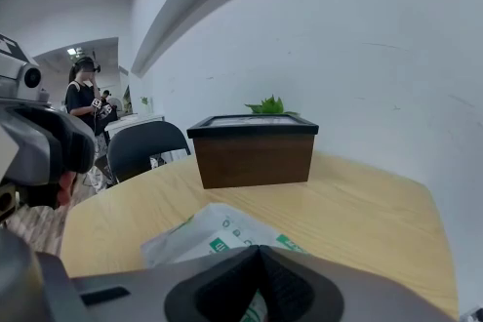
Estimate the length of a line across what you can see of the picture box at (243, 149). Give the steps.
Physical size ~ 20.0 cm
Edges: (195, 153), (313, 145)
Apparent size = sqrt((313 - 195)**2 + (153 - 145)**2) = 118 px
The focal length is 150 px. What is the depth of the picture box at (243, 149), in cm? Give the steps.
Depth = focal length * physical size / apparent size = 150 * 20.0 / 118 = 25.4 cm
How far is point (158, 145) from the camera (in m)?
0.722
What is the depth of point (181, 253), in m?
0.119
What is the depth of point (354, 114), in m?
0.333
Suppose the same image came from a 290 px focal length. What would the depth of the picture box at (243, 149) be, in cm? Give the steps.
Depth = focal length * physical size / apparent size = 290 * 20.0 / 118 = 49.2 cm
